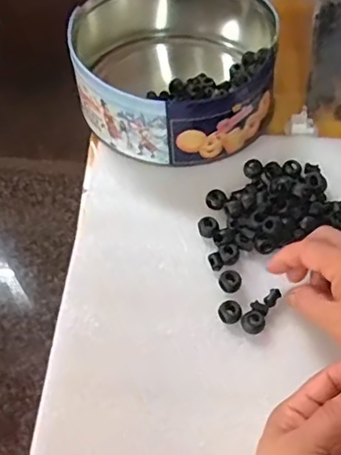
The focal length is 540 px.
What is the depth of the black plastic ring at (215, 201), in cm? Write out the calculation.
Edges: (205, 199), (227, 199)
True size ≈ 1.9 cm
Size in pixels = 227 − 205 = 22 px
Depth = focal length × true size / size in pixels = 540 × 1.9 / 22 = 46.6 cm
